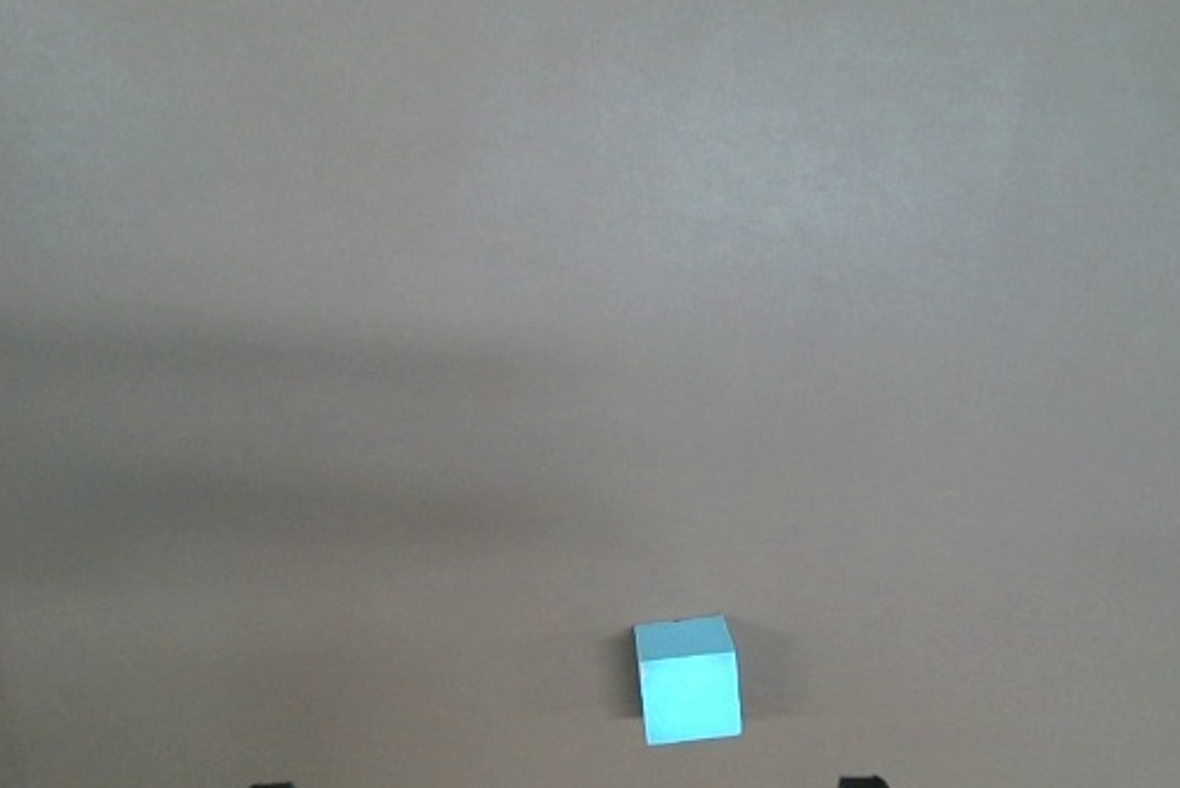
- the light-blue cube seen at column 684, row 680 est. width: 6.3 centimeters
